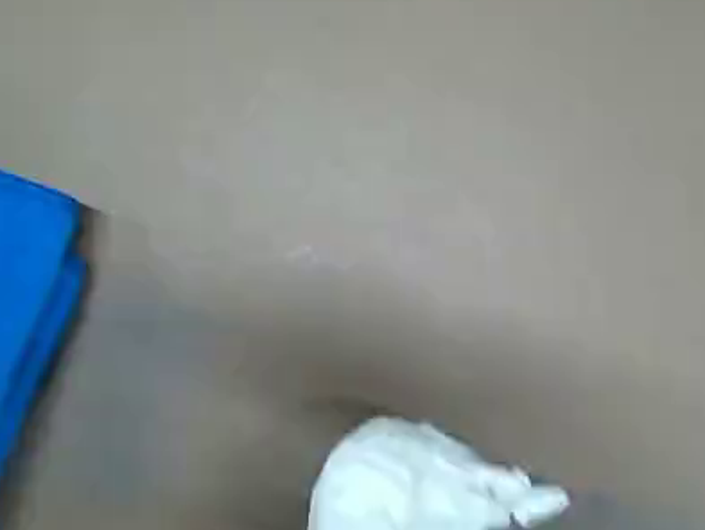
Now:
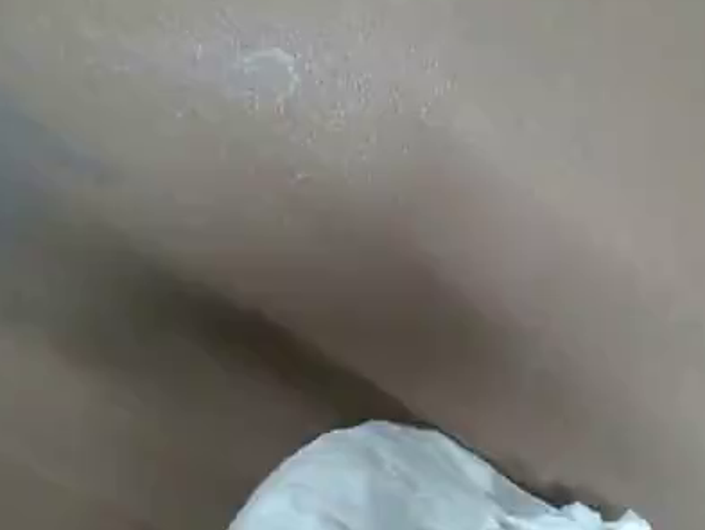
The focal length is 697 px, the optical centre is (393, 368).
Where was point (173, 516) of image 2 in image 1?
[303, 503]
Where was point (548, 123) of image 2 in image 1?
[448, 246]
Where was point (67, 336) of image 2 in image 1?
[230, 417]
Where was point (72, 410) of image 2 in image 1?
[239, 456]
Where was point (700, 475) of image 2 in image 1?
[592, 411]
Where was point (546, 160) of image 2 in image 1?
[452, 265]
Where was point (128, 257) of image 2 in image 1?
[252, 368]
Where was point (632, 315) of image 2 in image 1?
[523, 332]
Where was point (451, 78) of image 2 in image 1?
[392, 238]
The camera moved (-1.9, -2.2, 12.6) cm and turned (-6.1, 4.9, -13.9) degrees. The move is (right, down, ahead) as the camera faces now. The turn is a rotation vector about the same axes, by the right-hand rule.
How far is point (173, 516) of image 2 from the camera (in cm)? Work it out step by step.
In image 1: (303, 503)
Lens distortion: small
With the camera's turn undone = (303, 503) rotated by (6.1, -4.9, 13.9) degrees = (223, 397)
Disparity in y = 397 − 516 = -119 px
Pixels from centre = 397 − 368 = 29 px
Depth = (focal length × move down − pixels from centre × move ahead) / disparity = (697 × (-2.2) − 29 × 12.6) / (-119) = (-1533.4 − 365.4) / (-119) = -1898.8 / (-119) = 16.0 cm
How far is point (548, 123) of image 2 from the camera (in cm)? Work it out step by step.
In image 1: (448, 246)
Lens distortion: small
With the camera's turn undone = (448, 246) rotated by (6.1, -4.9, 13.9) degrees = (427, 179)
Disparity in x = 427 − 548 = -121 px
Pixels from centre = 427 − 393 = 34 px
Depth = (focal length × move right − pixels from centre × move ahead) / disparity = (697 × (-1.9) − 34 × 12.6) / (-121) = (-1324.3 − 428.4) / (-121) = -1752.7 / (-121) = 14.5 cm
